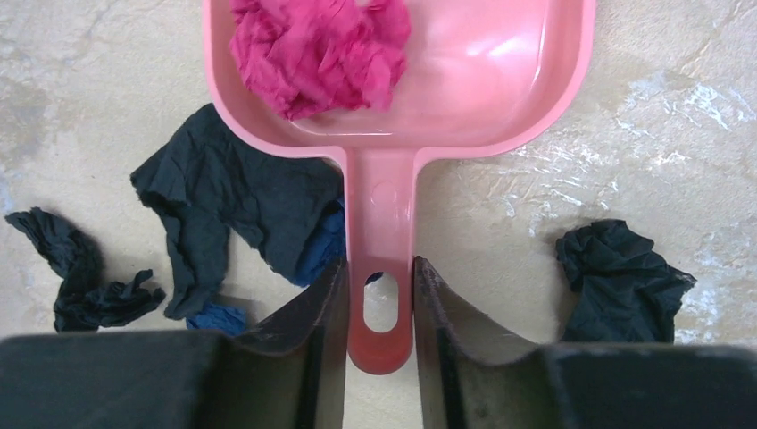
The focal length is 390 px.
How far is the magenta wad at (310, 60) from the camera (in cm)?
15.1
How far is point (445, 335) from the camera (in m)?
0.08
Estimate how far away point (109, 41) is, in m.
0.19
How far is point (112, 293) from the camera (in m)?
0.18
